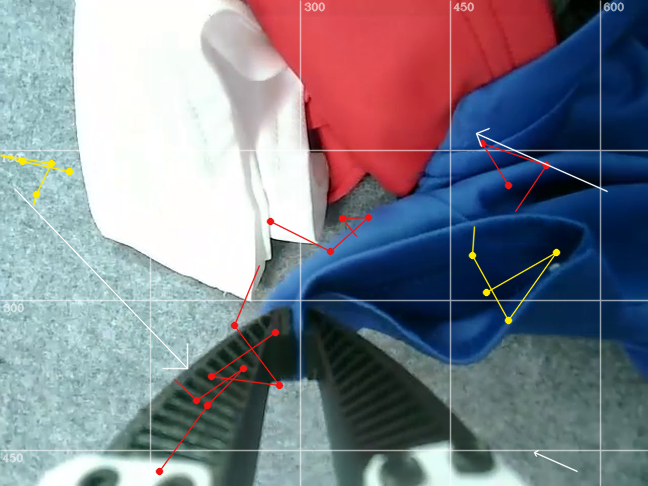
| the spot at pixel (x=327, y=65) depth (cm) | 12.8 |
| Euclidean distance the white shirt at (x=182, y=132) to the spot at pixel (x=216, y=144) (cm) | 1.1 |
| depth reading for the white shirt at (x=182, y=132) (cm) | 14.3 |
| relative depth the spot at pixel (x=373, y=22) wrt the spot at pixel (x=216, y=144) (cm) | -2.6 |
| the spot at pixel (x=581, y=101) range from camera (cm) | 14.0 |
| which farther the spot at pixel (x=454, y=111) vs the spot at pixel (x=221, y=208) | spot at pixel (x=221, y=208) |
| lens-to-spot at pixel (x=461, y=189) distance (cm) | 13.2 |
